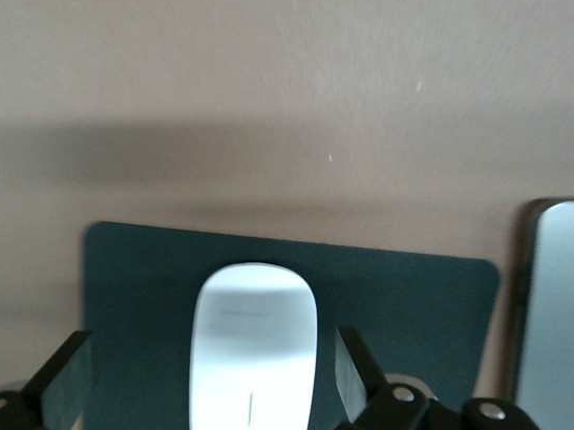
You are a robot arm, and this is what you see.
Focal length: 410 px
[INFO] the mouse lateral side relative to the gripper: right
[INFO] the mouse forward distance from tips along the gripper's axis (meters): 0.025
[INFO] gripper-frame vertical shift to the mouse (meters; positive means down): 0.020
